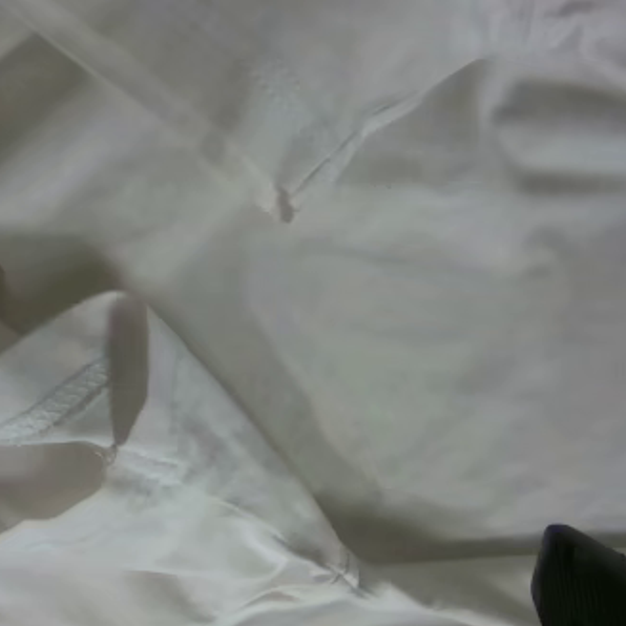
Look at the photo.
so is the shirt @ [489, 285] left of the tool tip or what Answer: No
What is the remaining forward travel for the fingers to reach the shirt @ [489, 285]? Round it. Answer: Approx. 0.12 meters
